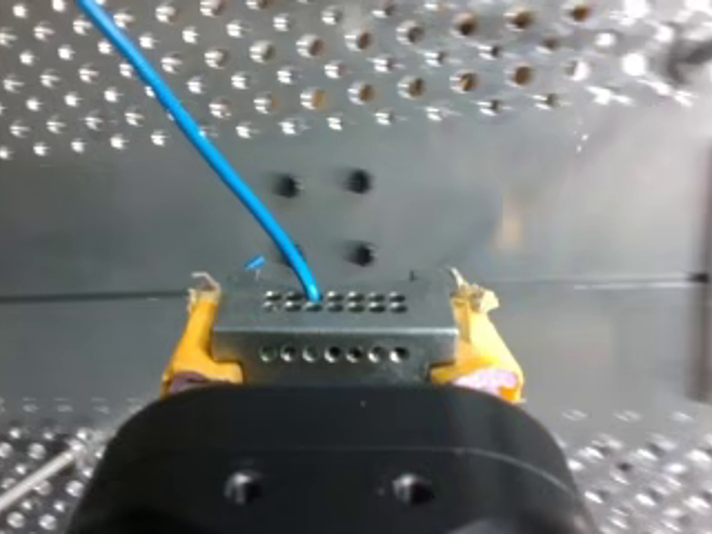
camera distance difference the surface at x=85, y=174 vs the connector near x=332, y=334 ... 18.5 cm
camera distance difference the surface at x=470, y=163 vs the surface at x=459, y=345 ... 14.3 cm
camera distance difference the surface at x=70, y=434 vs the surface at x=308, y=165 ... 5.4 cm
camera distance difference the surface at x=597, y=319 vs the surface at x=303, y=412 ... 18.1 cm
